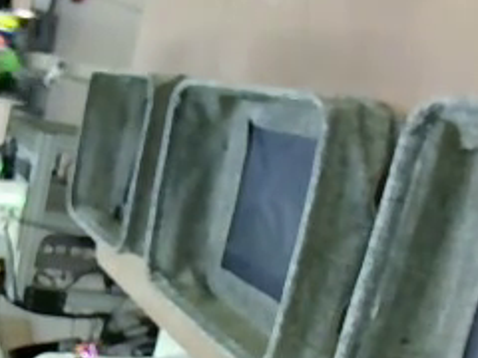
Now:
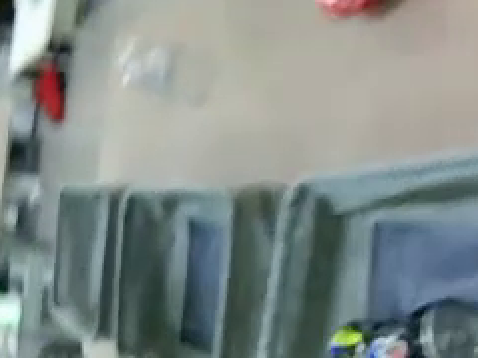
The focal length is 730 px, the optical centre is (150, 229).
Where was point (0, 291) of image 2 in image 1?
[6, 174]
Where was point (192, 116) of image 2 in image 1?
[260, 5]
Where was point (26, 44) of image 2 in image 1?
out of view
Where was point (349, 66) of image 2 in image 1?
out of view
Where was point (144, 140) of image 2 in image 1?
[194, 26]
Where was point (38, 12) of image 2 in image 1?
out of view
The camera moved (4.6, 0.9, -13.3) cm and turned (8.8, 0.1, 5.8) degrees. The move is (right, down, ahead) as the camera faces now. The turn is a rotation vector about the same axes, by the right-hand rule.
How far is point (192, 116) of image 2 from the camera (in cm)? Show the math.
Match in image 1: (260, 5)
Lens distortion: too large to triangulate
Depth by eye ≈ 94.1 cm
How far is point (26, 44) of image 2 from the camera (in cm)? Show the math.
Match in image 1: out of view, so can't triangulate
Depth by eye ≈ 226.2 cm
